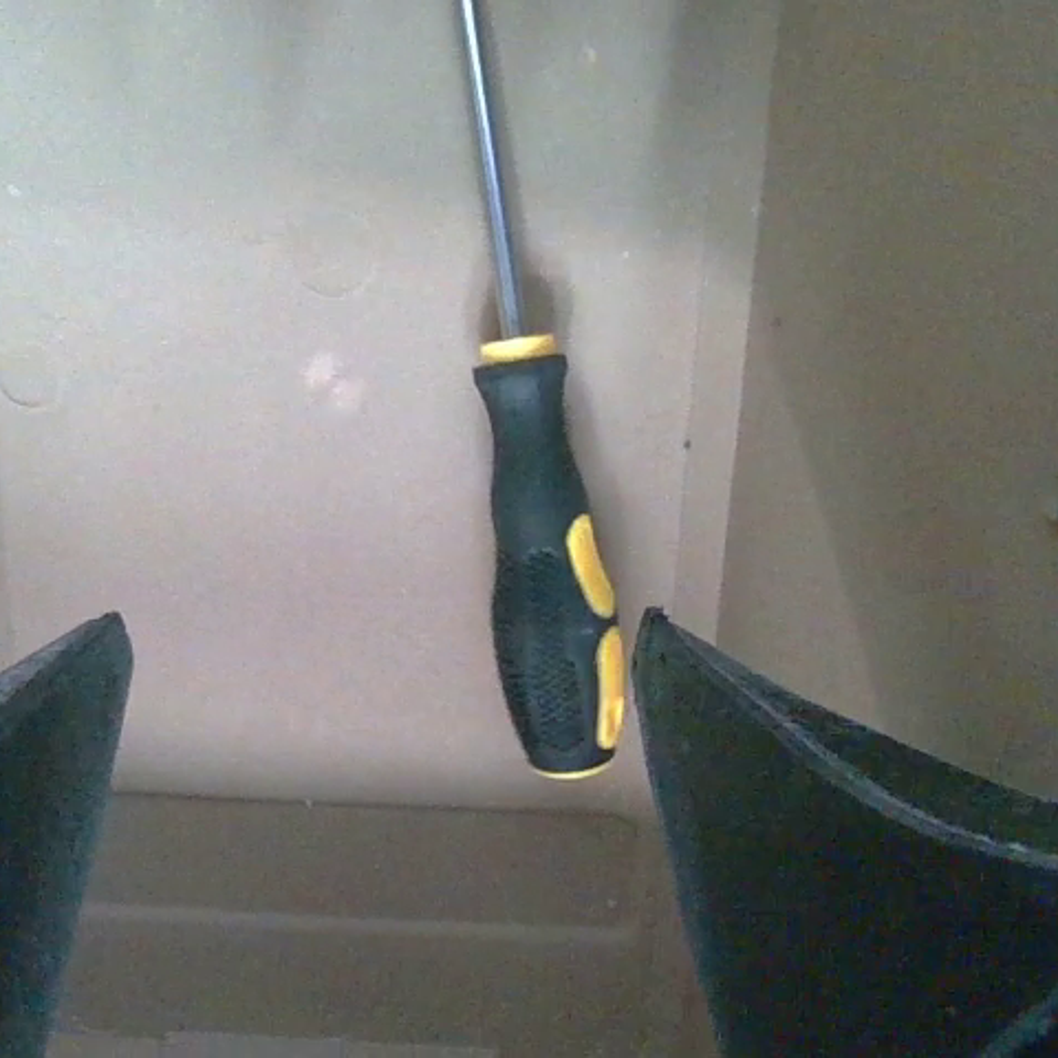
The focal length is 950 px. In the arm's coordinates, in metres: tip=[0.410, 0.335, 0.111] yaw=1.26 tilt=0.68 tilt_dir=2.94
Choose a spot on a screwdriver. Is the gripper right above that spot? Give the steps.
Screwdriver: pixel (554, 594)
Where the gripper would land: (412, 520)
Offset right in the image: about 0.033 m
Offset up in the image: about -0.011 m
Image right, in the arm's axes = (cos(yaw), sin(yaw)) = (cos(1.26), sin(1.26)) = (0.306, 0.952)
Image up, in the arm's axes = (-sin(yaw), cos(yaw)) = (-0.952, 0.306)
Move = offset right * image right + offset up * image up = 0.033 * (0.306, 0.952) + (-0.011) * (-0.952, 0.306) = (0.021, 0.028) m
New position = tip + move = (0.410, 0.335) + (0.021, 0.028) = (0.431, 0.363) m
Length of the move = sqrt(0.021^2 + 0.028^2) = 0.035 m
Lined up (within 0.02 m)? 0.035 >= 0.02, so no
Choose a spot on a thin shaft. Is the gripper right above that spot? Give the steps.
Thin shaft: pixel (488, 170)
Where the gripper would land: (412, 520)
Offset right in the image: about 0.017 m
Offset up in the image: about 0.081 m
Image right, in the arm's axes = (cos(yaw), sin(yaw)) = (cos(1.26), sin(1.26)) = (0.306, 0.952)
Image up, in the arm's axes = (-sin(yaw), cos(yaw)) = (-0.952, 0.306)
Move = offset right * image right + offset up * image up = 0.017 * (0.306, 0.952) + 0.081 * (-0.952, 0.306) = (-0.072, 0.041) m
New position = tip + move = (0.410, 0.335) + (-0.072, 0.041) = (0.338, 0.376) m
Length of the move = sqrt((-0.072)^2 + 0.041^2) = 0.083 m
Lined up (within 0.02 m)? 0.083 >= 0.02, so no
